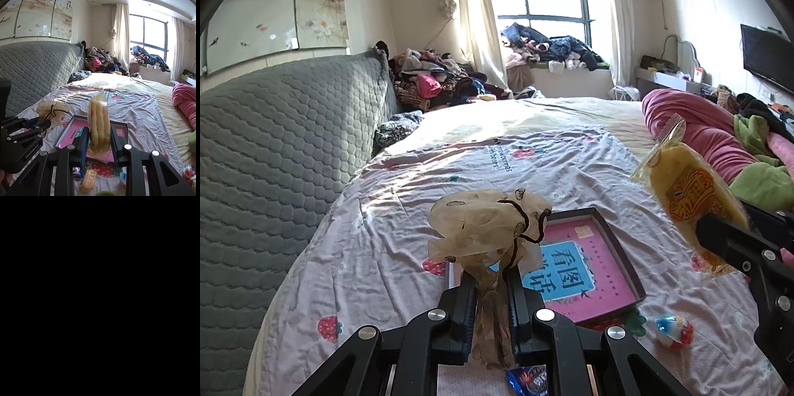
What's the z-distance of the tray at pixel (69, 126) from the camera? 1.5 ft
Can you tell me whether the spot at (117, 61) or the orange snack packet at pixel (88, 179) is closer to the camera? the orange snack packet at pixel (88, 179)
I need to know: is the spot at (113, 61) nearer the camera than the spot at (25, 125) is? no
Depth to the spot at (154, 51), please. 8.5 ft
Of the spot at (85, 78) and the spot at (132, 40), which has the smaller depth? the spot at (85, 78)
